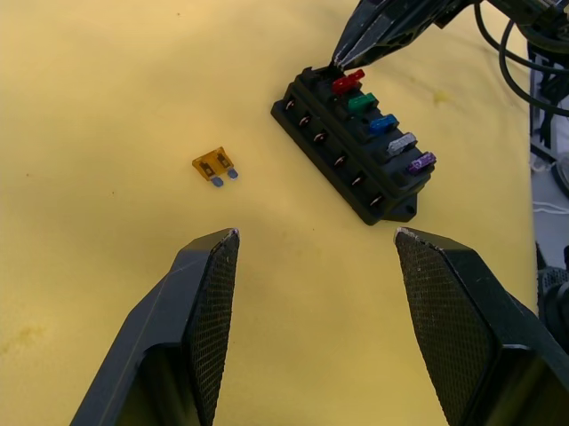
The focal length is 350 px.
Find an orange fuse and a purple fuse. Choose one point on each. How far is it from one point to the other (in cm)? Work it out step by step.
Orange fuse: pixel (215, 165), depth ≈ 16.8 cm
Purple fuse: pixel (420, 163), depth ≈ 17.7 cm
Gap across the image ≈ 10.2 cm
Depth gap = 17.7 - 16.8 = 0.9 cm
Distance = √(gap across the image² + depth gap²) = √(10.2² + 0.9²) = 10.2 cm
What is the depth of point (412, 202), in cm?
19.6
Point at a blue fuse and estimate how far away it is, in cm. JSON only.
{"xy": [384, 123], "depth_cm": 18.2}
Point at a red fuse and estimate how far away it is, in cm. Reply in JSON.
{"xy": [348, 82], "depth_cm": 18.6}
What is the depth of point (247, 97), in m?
0.203
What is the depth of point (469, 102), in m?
0.279
